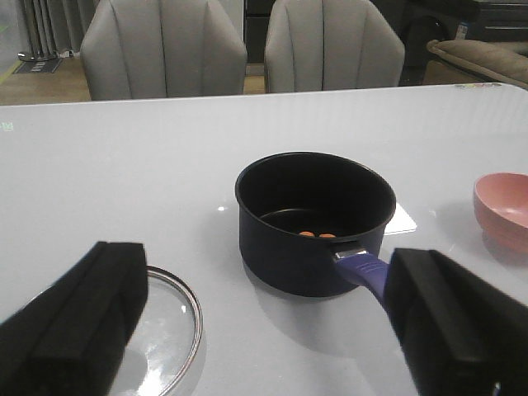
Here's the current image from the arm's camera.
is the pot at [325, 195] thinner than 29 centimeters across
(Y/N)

Y

